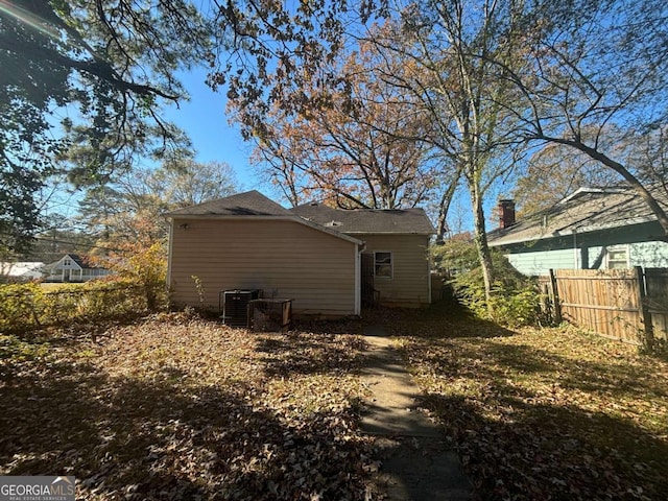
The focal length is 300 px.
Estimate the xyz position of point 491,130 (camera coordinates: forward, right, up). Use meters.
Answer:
(7.07, 3.70, 2.81)

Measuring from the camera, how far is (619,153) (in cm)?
584

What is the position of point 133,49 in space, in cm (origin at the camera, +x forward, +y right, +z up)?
(702, -469, 469)

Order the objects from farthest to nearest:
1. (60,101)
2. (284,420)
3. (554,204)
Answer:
(554,204), (60,101), (284,420)

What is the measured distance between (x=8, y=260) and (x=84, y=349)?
9.55 feet

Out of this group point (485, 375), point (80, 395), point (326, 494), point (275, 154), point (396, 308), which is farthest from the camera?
point (275, 154)

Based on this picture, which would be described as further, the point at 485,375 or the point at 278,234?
the point at 278,234

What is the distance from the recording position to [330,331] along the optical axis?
8.19 metres

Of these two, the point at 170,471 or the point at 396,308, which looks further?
the point at 396,308

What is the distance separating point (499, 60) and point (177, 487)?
875cm

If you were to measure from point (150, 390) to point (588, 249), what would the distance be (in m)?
12.8

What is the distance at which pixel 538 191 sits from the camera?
8672mm

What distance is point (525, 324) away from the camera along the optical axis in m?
8.89

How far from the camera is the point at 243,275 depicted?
380 inches

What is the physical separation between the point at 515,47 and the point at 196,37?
6.73 meters

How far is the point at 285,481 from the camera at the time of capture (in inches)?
98.3

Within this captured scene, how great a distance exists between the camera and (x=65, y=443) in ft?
10.1

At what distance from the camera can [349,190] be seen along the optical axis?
20781 mm

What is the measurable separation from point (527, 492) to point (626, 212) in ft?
30.4

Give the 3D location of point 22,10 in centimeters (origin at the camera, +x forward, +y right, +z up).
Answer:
(514, -533, 410)

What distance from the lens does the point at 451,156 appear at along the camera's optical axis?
7938mm

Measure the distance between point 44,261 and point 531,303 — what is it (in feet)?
58.5

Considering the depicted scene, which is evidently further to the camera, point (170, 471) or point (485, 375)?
point (485, 375)
